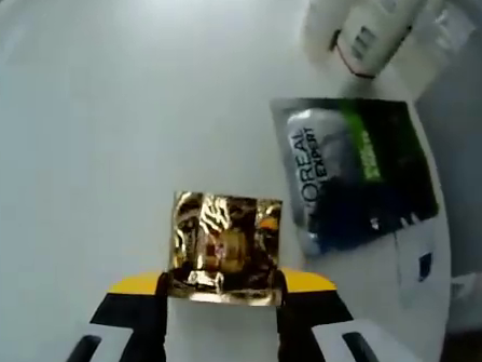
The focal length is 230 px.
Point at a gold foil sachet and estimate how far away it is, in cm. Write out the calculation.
Pixel: (225, 236)
Edge pixels: (171, 245), (277, 252)
Span in pixels = sqrt((277 - 171)**2 + (252 - 245)**2) = 106 px
Real span ~ 6.1 cm
Distance from the camera = focal length * real span / span in pixels = 230 * 6.1 / 106 = 13.2 cm
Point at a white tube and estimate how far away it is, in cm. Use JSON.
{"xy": [374, 30], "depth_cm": 10.0}
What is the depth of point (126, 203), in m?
0.148
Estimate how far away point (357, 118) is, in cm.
16.0
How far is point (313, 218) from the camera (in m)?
0.139
